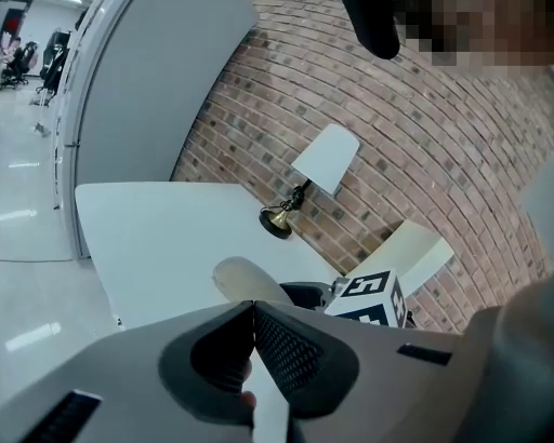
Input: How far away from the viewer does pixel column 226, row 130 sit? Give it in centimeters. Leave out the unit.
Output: 70.5
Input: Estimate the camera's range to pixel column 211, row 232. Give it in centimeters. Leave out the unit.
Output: 35.8
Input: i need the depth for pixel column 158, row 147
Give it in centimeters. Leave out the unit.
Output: 61.4
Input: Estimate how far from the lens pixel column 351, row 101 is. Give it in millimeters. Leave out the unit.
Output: 512
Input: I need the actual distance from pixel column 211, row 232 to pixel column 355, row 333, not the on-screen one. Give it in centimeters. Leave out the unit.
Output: 34.9
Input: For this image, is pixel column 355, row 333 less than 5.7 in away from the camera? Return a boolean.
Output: True
